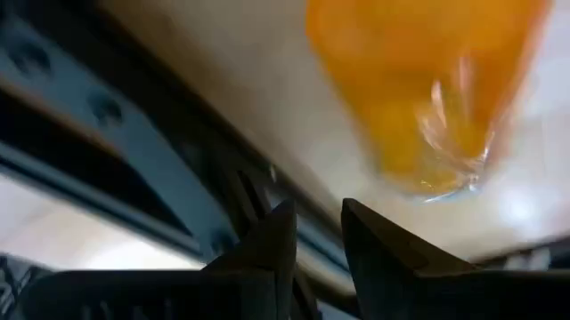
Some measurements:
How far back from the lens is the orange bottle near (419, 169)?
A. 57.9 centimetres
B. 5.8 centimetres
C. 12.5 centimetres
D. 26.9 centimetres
C
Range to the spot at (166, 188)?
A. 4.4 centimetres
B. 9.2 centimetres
B
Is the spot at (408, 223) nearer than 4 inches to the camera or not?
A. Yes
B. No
B
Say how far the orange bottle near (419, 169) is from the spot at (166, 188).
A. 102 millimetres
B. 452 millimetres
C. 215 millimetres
A
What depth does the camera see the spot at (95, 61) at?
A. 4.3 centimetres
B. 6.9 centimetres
B
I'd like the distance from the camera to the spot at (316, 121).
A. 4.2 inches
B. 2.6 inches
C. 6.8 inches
A
